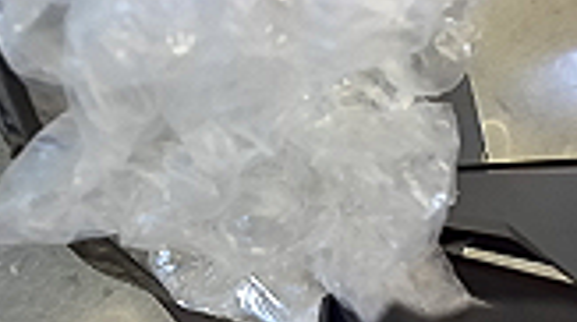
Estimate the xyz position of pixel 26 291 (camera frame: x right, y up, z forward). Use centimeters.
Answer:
(-40.8, -20.4, 50.0)

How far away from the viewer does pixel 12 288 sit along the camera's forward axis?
49.0cm

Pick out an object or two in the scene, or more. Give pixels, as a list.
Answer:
- clear bag (260, 157)

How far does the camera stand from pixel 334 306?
0.354 ft

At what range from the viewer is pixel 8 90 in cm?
14.5

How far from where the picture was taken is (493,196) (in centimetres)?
20.5

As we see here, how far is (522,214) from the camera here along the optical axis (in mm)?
196

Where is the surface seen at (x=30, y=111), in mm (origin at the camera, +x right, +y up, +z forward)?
(-120, 23, 150)

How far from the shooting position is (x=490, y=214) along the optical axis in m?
0.205

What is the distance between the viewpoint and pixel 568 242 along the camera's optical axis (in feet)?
0.601

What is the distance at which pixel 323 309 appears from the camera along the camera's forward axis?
107mm
